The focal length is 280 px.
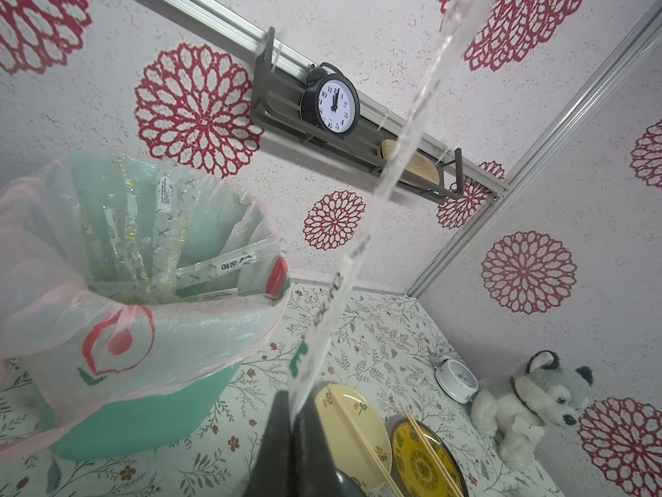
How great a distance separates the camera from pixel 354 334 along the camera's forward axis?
26.75 inches

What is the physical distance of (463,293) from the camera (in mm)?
928

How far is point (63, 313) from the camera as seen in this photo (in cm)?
13.7

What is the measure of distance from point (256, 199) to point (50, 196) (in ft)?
0.640

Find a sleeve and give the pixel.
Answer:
(390, 172)

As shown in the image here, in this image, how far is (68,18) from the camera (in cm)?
30.7

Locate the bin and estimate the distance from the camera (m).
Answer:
[145, 413], 0.250 m

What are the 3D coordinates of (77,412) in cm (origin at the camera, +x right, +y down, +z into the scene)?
(-17.4, 10.6, 17.3)

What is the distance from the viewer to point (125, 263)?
0.805 feet

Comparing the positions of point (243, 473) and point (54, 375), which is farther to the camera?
point (243, 473)

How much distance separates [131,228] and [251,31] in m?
0.305

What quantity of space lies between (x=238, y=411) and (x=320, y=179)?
43.5 cm

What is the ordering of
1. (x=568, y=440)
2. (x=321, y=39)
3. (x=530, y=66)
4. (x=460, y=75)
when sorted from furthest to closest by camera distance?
(x=568, y=440), (x=530, y=66), (x=460, y=75), (x=321, y=39)

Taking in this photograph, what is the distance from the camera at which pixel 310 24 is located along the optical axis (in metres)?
0.424

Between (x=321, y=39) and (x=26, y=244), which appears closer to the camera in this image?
(x=26, y=244)

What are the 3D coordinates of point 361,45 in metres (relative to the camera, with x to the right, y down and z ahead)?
(0.048, -0.319, 0.472)

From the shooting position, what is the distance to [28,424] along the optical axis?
272 mm

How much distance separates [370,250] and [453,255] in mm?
307

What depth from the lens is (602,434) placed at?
2.184ft
